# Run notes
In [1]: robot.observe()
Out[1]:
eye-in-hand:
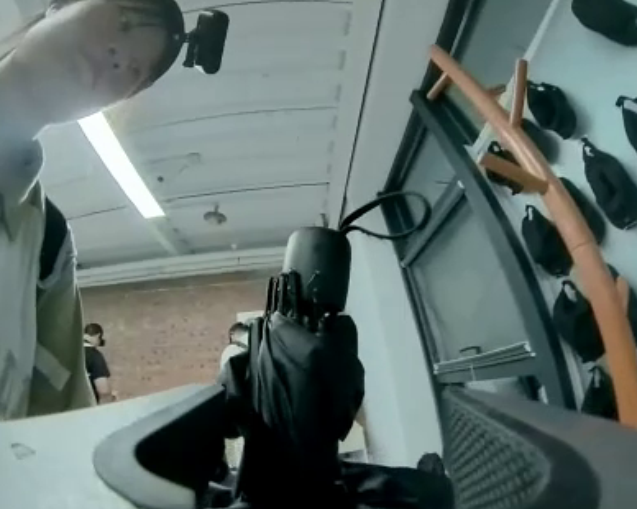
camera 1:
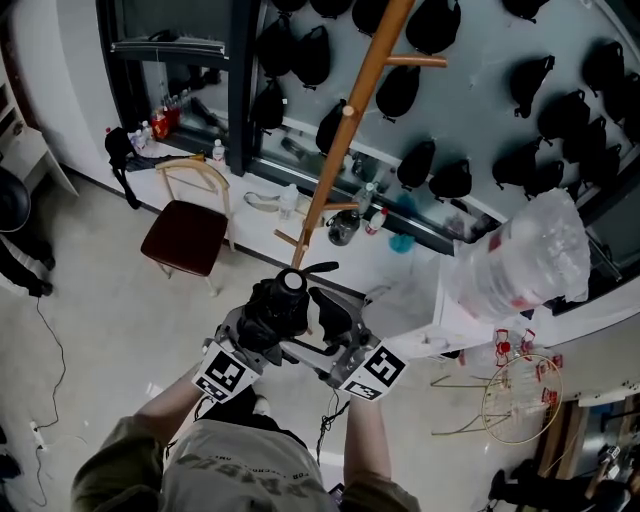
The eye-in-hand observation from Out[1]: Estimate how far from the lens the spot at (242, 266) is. 2.77 m
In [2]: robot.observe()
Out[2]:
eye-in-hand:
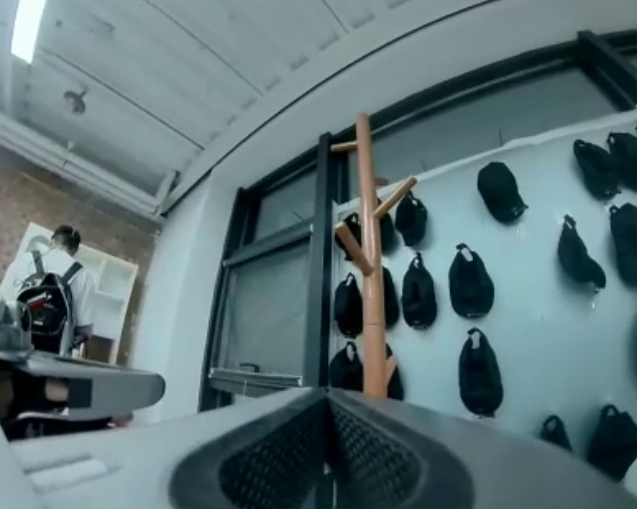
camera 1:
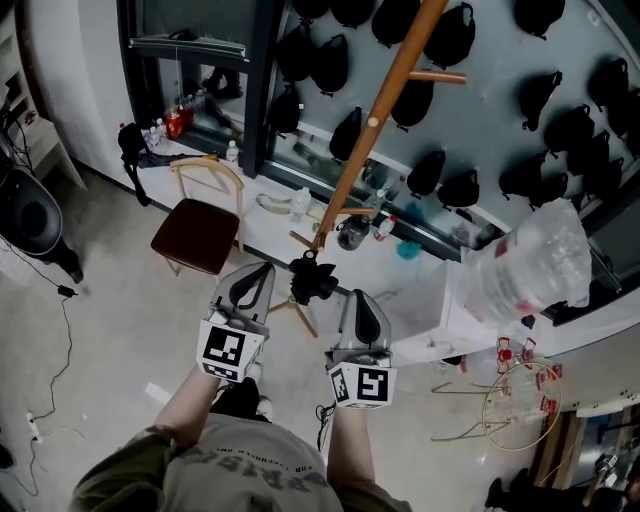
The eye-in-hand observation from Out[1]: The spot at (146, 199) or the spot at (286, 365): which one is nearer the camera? The spot at (286, 365)
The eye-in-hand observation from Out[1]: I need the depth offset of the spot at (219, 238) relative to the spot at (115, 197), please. 0.89 m
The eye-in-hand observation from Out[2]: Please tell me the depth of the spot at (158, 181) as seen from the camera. 2.38 m
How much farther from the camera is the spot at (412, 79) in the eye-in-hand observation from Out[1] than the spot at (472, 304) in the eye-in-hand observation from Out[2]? 0.50 m
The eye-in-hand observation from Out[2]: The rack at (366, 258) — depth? 0.37 m
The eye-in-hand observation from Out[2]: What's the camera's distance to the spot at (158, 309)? 1.66 m
